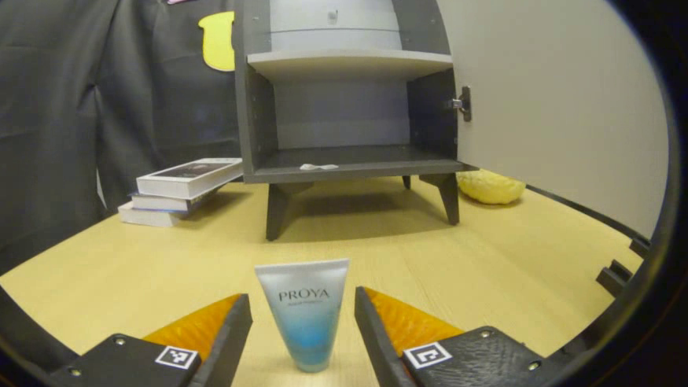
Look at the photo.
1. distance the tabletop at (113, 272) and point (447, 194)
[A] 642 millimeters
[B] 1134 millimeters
[A] 642 millimeters
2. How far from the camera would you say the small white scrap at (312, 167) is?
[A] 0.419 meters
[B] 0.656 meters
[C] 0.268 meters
[A] 0.419 meters
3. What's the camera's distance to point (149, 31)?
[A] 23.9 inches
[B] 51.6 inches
[A] 23.9 inches
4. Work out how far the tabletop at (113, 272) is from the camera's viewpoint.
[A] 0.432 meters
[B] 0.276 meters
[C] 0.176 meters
[B] 0.276 meters
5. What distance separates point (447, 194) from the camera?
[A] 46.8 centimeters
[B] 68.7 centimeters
[A] 46.8 centimeters
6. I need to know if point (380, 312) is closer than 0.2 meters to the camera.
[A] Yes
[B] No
[A] Yes
